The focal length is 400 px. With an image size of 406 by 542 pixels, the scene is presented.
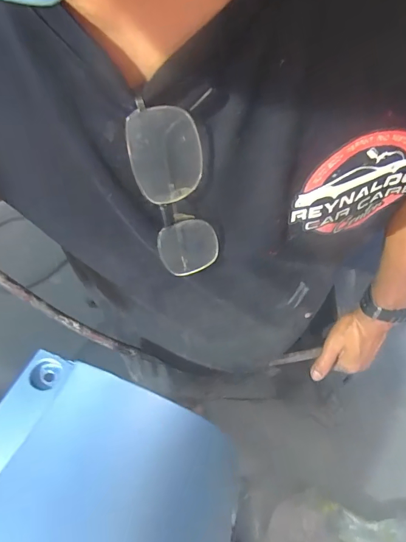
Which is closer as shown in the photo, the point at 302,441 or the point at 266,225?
the point at 266,225

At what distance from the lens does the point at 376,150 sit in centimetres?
21.4

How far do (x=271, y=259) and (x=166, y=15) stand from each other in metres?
0.16

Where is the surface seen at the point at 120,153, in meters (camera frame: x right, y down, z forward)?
(-0.045, -0.063, 0.215)

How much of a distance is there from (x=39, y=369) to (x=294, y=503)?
1035mm

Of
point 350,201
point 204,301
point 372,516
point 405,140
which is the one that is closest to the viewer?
point 405,140

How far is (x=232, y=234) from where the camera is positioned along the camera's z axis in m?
0.25

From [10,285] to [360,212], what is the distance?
35.6 cm

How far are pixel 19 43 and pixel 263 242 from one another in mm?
165

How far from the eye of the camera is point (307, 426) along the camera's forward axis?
1223 millimetres

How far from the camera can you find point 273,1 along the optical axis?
0.16m

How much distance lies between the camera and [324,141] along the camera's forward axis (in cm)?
20.3

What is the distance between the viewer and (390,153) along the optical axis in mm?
217

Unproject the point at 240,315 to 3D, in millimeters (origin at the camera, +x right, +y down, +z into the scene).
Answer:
(32, 38, 338)

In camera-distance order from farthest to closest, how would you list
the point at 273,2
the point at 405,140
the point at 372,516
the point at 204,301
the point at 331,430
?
the point at 331,430
the point at 372,516
the point at 204,301
the point at 405,140
the point at 273,2

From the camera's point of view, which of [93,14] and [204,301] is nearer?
[93,14]

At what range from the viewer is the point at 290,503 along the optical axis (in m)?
1.14

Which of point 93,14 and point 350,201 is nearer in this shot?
point 93,14

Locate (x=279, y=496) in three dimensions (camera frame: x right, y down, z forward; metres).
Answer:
(0.222, 0.656, 1.162)

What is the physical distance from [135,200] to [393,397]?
4.182 ft

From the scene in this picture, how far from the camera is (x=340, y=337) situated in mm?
542

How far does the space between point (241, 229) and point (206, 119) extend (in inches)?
2.80

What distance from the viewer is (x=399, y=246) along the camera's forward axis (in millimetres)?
421
